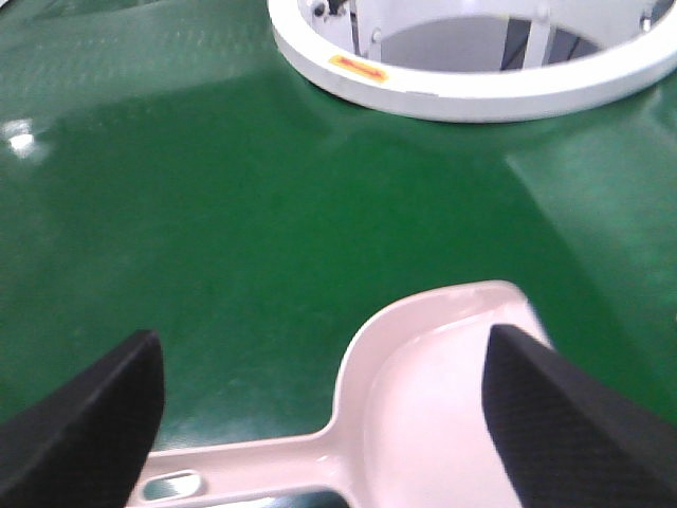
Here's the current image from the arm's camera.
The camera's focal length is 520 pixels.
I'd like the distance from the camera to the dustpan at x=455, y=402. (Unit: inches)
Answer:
roughly 14.6 inches
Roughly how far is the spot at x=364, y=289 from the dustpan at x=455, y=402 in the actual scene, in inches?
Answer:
roughly 4.6 inches
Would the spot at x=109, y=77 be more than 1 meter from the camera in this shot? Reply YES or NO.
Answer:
NO
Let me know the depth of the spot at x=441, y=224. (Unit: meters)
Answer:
roughly 0.478 meters
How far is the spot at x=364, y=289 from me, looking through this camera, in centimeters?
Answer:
roughly 44.4 centimeters
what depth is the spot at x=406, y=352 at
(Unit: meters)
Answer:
roughly 0.398 meters
